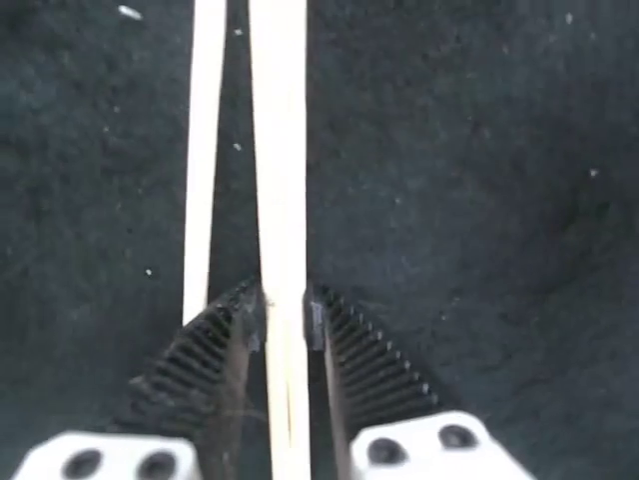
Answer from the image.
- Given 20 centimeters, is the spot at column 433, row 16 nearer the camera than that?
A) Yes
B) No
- A)
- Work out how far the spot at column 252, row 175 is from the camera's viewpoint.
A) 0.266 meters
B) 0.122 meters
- B)
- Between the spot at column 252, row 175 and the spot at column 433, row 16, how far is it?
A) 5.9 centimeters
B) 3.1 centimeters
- A)
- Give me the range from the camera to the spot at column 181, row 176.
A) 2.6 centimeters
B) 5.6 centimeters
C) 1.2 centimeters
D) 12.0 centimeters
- D)
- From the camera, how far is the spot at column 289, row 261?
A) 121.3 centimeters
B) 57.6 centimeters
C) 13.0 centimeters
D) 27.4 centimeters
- C)
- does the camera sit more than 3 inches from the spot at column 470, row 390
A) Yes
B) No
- A)
